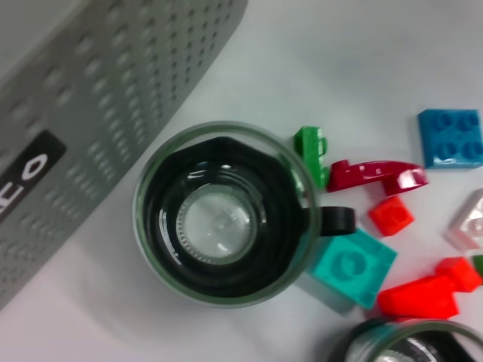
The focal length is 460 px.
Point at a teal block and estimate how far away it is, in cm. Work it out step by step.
Location: (355, 264)
Edges: (324, 246), (383, 280)
Size in pixels = √((383 - 324)² + (280 - 246)²) = 68 px
True size ≈ 3.3 cm
Depth = focal length × true size / size in pixels = 460 × 3.3 / 68 = 22.3 cm
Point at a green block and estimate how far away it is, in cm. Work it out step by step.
Location: (309, 142)
Edges: (301, 128), (328, 174)
Size in pixels = √((328 - 301)² + (174 - 128)²) = 53 px
True size ≈ 2.7 cm
Depth = focal length × true size / size in pixels = 460 × 2.7 / 53 = 23.4 cm
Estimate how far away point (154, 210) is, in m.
0.20
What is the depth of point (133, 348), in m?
0.21
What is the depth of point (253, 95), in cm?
24.2
